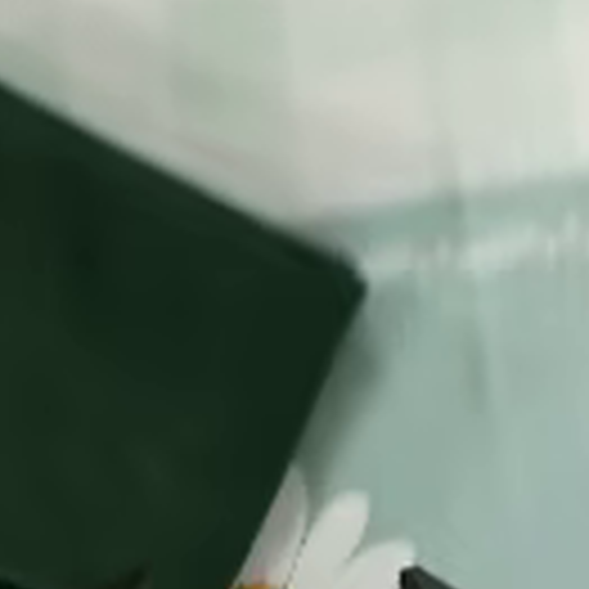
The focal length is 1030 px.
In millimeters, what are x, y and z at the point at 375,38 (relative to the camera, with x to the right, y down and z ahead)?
(23, -73, 305)

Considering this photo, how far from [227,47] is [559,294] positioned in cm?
12.9

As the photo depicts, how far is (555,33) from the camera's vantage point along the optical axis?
0.924 feet

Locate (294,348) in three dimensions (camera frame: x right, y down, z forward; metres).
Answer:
(0.000, 0.016, 0.308)

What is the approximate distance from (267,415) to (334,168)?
7.7cm

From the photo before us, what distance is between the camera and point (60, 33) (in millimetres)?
356

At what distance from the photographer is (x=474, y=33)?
0.292 m

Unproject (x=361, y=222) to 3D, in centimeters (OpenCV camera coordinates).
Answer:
(2.0, -2.1, 30.5)

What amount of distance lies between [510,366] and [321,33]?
0.113m

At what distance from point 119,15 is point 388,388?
15.2 cm

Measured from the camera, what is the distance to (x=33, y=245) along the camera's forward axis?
0.340 metres

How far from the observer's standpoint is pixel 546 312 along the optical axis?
27.9cm

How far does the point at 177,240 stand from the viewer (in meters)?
0.320

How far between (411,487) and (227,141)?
0.398 feet

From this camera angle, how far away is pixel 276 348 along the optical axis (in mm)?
310

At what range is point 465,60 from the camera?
29.2cm

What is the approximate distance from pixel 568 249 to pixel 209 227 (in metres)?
0.107

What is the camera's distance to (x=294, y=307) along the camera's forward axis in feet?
1.008
